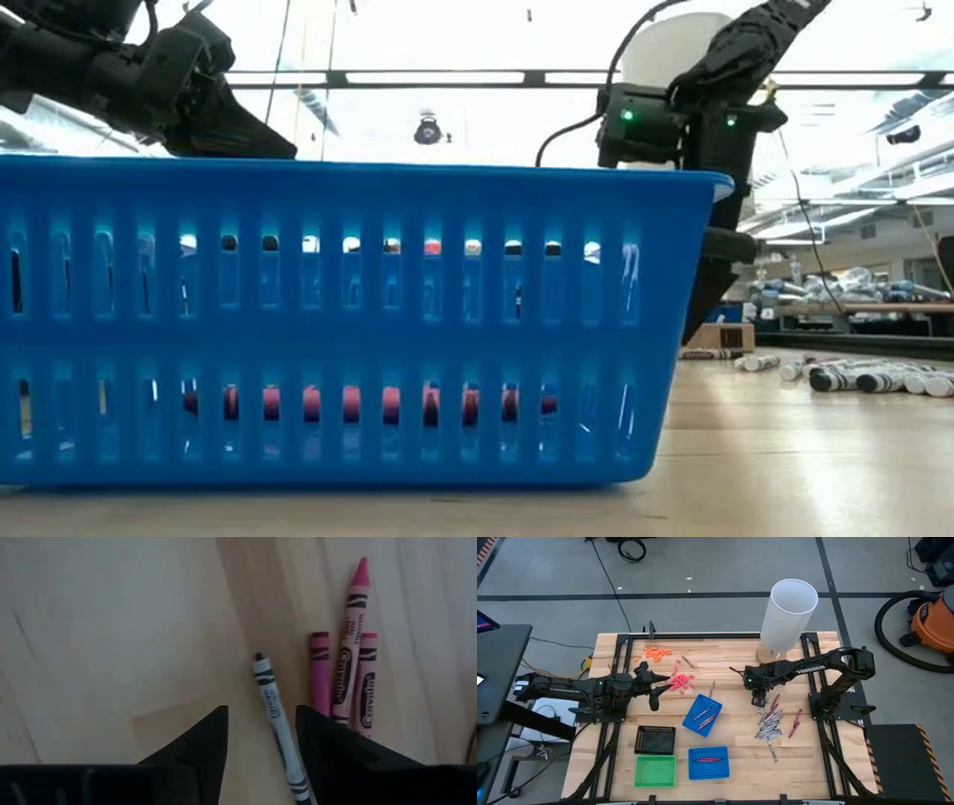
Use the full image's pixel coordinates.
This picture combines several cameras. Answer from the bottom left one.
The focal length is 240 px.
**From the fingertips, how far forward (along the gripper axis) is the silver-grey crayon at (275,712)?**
10 millimeters

